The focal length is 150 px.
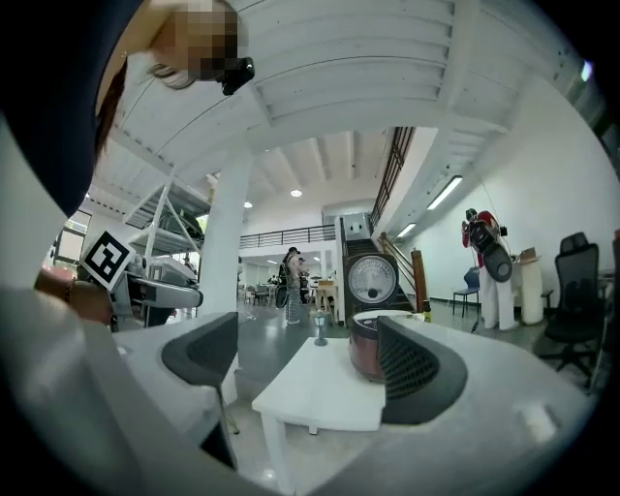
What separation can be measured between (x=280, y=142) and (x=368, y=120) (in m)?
1.004

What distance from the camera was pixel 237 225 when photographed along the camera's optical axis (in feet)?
4.333

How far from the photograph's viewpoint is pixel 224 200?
3.957 ft

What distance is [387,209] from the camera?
3675mm

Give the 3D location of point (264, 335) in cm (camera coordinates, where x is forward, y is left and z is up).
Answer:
(209.6, 68.6, -148.7)

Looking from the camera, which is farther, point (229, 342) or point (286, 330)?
point (286, 330)

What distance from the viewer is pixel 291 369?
0.454 meters

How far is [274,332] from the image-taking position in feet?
7.354

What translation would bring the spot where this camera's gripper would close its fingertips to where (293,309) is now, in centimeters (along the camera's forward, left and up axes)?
(258.7, 27.0, -122.2)

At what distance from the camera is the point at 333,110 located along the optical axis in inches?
47.64

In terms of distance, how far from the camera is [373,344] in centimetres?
33.0

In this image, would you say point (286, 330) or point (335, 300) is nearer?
point (286, 330)

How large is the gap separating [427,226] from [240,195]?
183.44 inches

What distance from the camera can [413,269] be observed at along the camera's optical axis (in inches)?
94.19

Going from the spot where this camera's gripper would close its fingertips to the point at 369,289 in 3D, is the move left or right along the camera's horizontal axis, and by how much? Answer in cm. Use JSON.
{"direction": "right", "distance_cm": 31.3}

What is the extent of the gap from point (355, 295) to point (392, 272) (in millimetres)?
218

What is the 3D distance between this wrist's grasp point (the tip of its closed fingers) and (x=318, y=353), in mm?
674

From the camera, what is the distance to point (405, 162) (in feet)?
7.046

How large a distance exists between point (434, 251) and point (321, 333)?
4.267m

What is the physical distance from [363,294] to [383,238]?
443.0 centimetres

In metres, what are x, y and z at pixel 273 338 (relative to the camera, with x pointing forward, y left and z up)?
(1.992, 0.517, -1.457)

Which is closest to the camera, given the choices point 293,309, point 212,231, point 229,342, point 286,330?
point 229,342

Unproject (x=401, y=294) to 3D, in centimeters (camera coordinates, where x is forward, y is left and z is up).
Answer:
(271.5, -201.4, -108.9)

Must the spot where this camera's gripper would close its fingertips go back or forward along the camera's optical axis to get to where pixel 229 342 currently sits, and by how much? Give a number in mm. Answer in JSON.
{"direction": "back", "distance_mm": 37}

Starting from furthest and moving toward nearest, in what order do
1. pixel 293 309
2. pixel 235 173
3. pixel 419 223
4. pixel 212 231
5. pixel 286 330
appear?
pixel 419 223
pixel 293 309
pixel 286 330
pixel 235 173
pixel 212 231

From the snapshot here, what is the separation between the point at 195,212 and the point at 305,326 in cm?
254.5

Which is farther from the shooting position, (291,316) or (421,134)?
(291,316)
